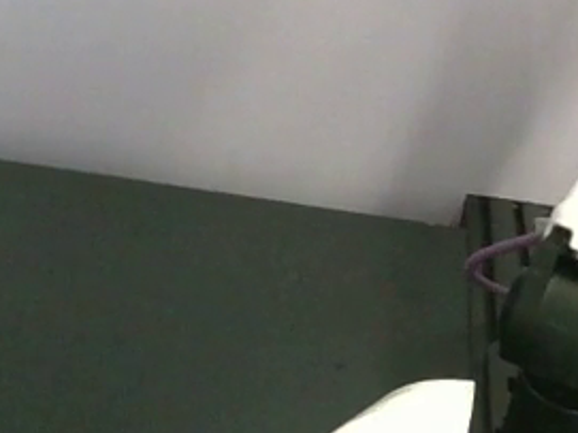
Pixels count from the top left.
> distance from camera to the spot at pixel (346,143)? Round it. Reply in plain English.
Maybe 78 centimetres.
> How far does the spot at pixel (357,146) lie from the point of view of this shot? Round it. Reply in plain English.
Close to 78 centimetres.
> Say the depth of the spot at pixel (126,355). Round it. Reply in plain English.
About 59 centimetres.
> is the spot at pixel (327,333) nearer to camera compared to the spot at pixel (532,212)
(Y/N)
Y
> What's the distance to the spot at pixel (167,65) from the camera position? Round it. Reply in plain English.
That's 77 centimetres.
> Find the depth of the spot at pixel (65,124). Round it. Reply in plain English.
About 81 centimetres from the camera.
